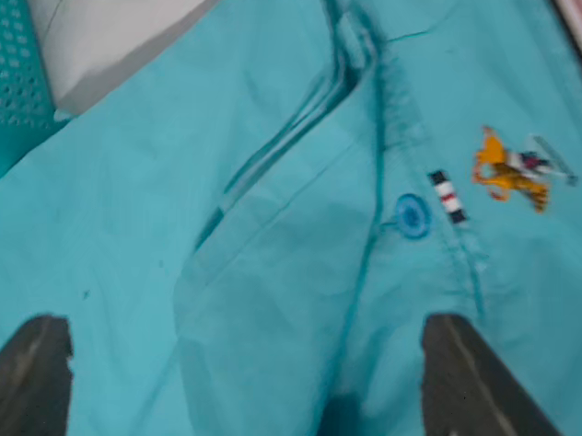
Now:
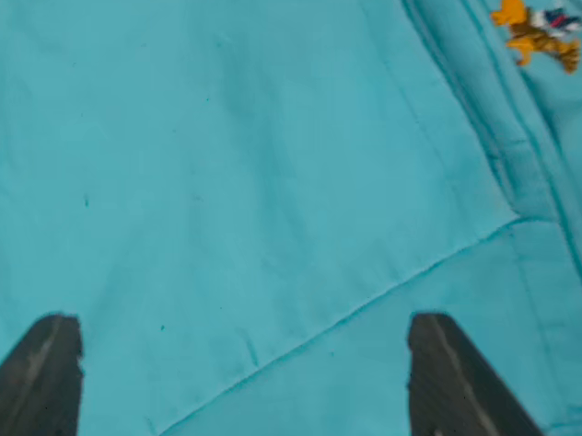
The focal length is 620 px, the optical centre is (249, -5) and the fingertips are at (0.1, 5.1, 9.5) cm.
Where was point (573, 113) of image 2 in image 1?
[542, 248]
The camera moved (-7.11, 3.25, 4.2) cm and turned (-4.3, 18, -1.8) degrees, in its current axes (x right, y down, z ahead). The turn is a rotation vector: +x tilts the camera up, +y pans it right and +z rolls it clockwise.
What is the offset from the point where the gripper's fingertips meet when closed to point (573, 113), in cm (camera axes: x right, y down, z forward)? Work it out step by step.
In image 1: (542, 248)
Lens distortion: small
With the camera's turn undone = (542, 248) rotated by (4.3, -18, 1.8) degrees = (318, 181)
Parallax in x = 318 − 573 = -255 px
Pixels from centre = 318 − 249 = 69 px
Depth = (focal length × move right − pixels from centre × move ahead) ÷ parallax = (620 × (-7.11) − 69 × 4.2) ÷ (-255) = (-4408.2 − 289.8) ÷ (-255) = -4698 ÷ (-255) = 18.4 cm
Right of the camera ≈ 9.6 cm
Down from the camera ≈ 3.3 cm
From the fingertips = (right, down, depth) − fingertips = (9.6, 3.3, 18.4) − (0.1, 5.1, 9.5) = (9.5, -1.8, 8.9) cm
Is that point where the fingertips would close? no
